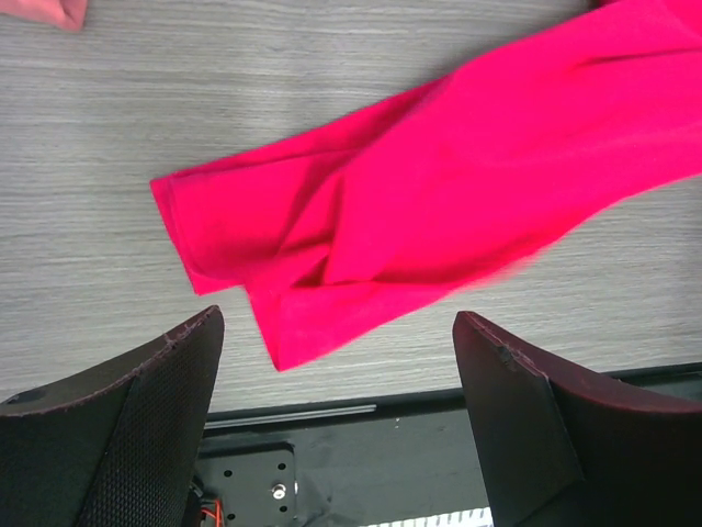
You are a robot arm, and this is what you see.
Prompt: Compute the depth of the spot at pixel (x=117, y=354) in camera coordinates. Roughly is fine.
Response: 29 cm

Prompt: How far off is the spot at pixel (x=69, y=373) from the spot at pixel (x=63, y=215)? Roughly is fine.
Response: 11 cm

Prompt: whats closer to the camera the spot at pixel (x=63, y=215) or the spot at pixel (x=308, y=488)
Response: the spot at pixel (x=63, y=215)

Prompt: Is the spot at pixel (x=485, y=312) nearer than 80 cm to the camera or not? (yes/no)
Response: yes

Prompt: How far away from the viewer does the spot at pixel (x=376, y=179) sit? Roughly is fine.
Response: 27 cm

